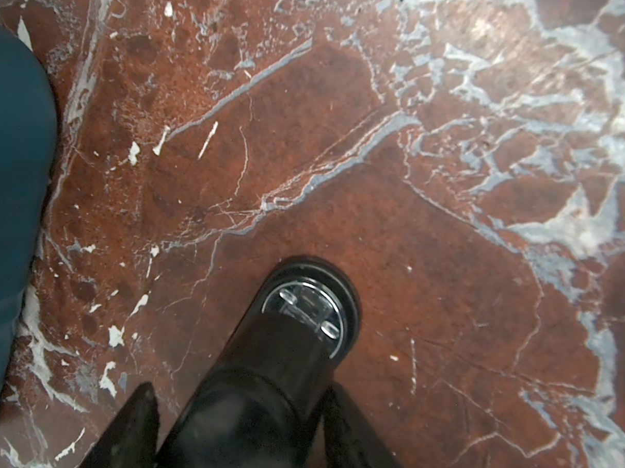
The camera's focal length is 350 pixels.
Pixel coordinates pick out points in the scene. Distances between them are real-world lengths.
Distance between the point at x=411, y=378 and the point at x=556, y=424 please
41 millimetres

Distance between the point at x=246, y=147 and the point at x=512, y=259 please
92 millimetres

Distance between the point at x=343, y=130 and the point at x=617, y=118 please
72 millimetres

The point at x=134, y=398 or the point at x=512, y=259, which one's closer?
The point at x=134, y=398

